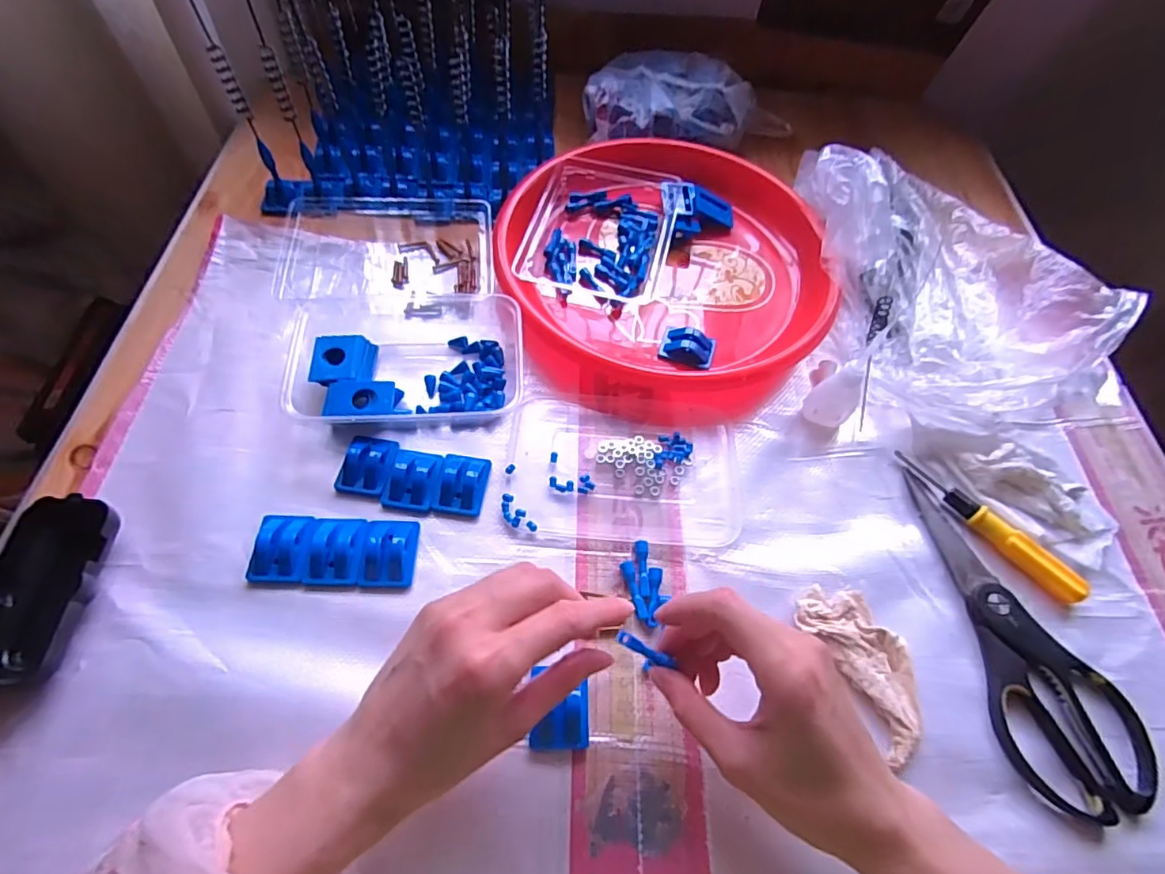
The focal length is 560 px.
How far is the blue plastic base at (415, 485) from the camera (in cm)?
39.2
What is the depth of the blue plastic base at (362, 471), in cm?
39.6
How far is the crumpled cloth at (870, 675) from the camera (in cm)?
34.9
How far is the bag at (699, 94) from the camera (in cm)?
61.2
